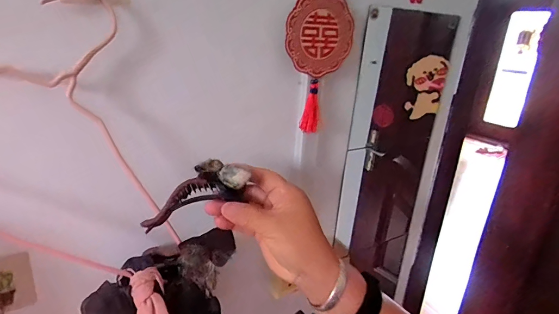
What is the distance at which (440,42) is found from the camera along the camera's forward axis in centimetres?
84.5

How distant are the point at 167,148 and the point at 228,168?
90 millimetres

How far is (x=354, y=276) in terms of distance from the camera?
1.170 ft

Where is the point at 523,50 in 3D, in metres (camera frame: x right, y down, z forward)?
(0.649, -0.284, 0.928)

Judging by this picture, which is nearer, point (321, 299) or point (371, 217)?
point (321, 299)

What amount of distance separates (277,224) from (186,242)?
115 millimetres

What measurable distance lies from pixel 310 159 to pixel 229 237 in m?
0.166

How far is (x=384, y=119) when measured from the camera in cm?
114.3

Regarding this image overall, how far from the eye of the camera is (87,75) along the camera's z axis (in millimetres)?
337

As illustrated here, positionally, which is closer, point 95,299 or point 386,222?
point 95,299

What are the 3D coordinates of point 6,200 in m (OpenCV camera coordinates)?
(-0.271, 0.043, 0.347)

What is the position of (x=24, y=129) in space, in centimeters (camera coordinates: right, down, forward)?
(-25.8, -2.8, 35.4)

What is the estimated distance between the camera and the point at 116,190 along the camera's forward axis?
410 millimetres

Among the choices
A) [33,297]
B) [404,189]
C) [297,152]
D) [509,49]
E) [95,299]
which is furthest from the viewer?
[404,189]

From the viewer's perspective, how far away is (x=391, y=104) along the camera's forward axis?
1100 millimetres

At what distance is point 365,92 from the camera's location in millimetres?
1163

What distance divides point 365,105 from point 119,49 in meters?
0.948

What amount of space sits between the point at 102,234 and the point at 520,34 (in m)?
1.017

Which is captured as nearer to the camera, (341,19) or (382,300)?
(382,300)

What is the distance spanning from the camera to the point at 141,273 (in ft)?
1.144

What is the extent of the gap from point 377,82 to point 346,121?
26.66 inches

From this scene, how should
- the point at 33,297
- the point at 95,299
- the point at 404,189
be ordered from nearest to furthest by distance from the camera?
the point at 95,299, the point at 33,297, the point at 404,189

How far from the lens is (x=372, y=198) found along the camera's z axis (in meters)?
1.280
